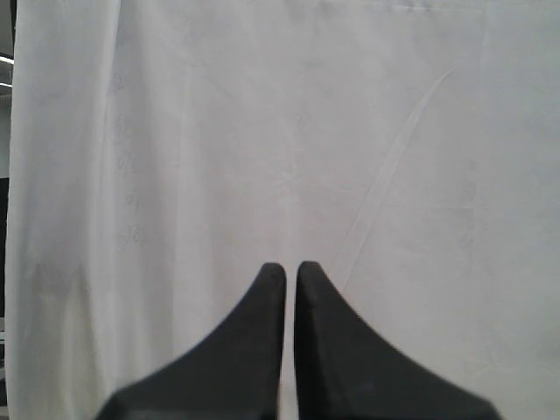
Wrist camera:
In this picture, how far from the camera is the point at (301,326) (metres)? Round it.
0.10 m

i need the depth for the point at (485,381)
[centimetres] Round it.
70 cm

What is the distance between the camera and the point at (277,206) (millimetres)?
762 mm

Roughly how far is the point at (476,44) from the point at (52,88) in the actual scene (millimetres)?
785 mm

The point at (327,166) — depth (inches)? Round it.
29 in

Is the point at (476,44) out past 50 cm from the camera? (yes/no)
yes

